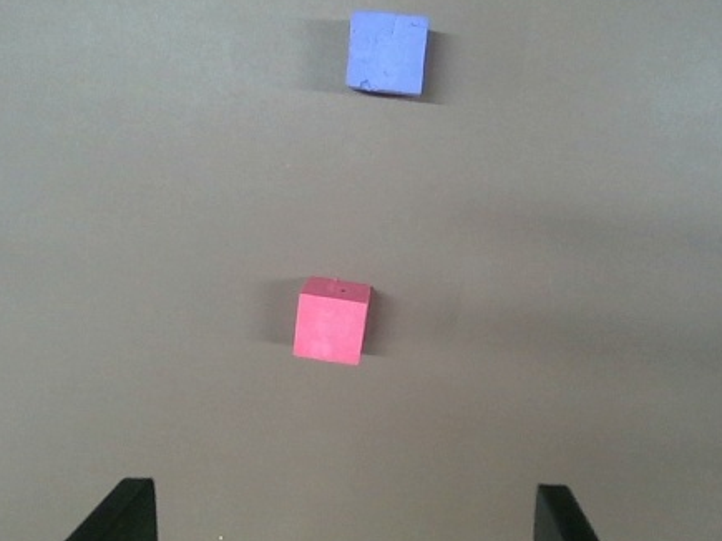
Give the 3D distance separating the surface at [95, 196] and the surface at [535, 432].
488 mm

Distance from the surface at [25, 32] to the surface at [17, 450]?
420 mm

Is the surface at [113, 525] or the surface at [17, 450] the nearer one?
The surface at [113, 525]

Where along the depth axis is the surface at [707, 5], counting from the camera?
543 mm

